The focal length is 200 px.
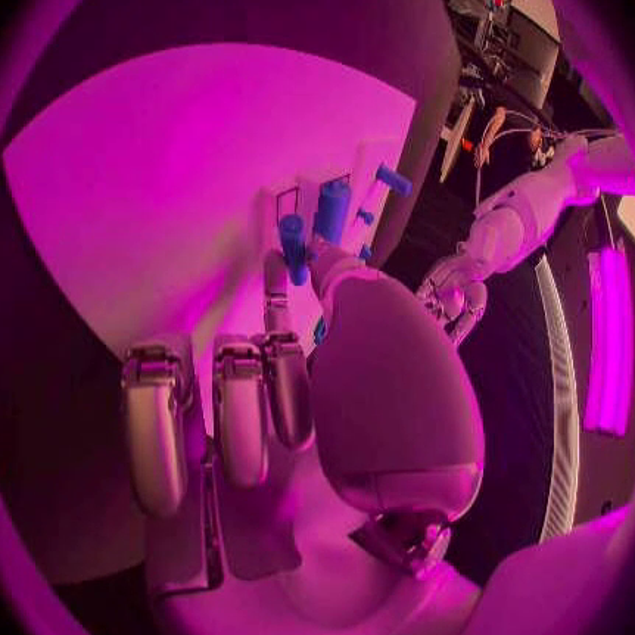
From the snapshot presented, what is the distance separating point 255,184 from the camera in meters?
0.10

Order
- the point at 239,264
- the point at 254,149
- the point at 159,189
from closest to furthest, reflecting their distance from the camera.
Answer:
the point at 159,189, the point at 254,149, the point at 239,264

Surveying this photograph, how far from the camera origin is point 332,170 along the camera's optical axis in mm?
154

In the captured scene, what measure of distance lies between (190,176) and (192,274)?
0.04 meters

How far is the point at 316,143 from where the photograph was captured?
0.12m

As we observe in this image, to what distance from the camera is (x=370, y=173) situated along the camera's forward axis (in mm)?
204

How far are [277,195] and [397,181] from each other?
166mm

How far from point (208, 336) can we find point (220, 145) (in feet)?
0.34

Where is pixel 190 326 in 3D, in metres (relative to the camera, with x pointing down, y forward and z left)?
(0.005, 0.115, 0.083)

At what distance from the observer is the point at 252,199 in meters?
0.11

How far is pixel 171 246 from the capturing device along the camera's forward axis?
0.08 m

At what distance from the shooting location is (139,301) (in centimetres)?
7.6

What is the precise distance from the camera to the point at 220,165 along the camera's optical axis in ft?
0.26

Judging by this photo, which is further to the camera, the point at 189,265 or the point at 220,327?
the point at 220,327

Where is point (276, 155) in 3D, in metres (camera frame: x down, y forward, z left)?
(-0.078, 0.103, 0.025)

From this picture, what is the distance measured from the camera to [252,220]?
11.7 centimetres

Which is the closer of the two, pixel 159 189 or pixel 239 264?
pixel 159 189

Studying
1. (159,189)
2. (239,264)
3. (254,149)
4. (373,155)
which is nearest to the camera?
(159,189)

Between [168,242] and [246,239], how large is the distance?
5.2cm

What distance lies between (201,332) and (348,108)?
178 mm

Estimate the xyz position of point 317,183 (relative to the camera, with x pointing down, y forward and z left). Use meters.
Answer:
(-0.072, 0.122, 0.000)

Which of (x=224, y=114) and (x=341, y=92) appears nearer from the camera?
(x=224, y=114)

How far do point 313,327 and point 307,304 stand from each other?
0.279 feet
